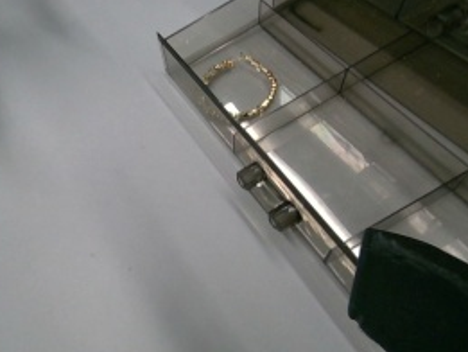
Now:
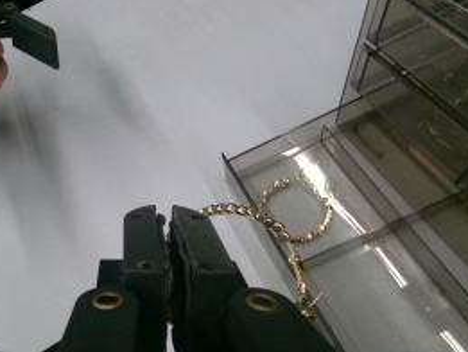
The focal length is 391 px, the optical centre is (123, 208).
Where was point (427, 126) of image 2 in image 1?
out of view
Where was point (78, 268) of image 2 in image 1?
[15, 183]
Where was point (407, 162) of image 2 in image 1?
[346, 30]
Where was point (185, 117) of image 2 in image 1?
[119, 23]
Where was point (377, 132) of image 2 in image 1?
[314, 8]
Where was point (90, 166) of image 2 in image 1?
[21, 82]
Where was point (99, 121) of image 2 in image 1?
[29, 39]
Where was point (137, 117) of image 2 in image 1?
[69, 30]
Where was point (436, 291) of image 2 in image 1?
[387, 142]
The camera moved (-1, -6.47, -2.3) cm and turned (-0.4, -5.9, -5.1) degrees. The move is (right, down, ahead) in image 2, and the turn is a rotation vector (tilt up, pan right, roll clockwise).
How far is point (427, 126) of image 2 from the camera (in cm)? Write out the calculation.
In image 1: out of view, so can't triangulate
Depth ≈ 18.8 cm
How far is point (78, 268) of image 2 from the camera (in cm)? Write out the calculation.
In image 1: (15, 183)
Lens distortion: small
Corrected for the turn = (15, 183) rotated by (0.4, 5.9, 5.1) degrees = (60, 173)
Disparity in y = 173 - 268 = -95 px
Pixels from centre = 173 - 208 = -35 px
Depth = (focal length × move down - pixels from centre × move ahead) / disparity = (391 × (-6.47) - (-35) × (-2.3)) / (-95) = (-2529.77 - 80.5) / (-95) = -2610.27 / (-95) = 27.5 cm
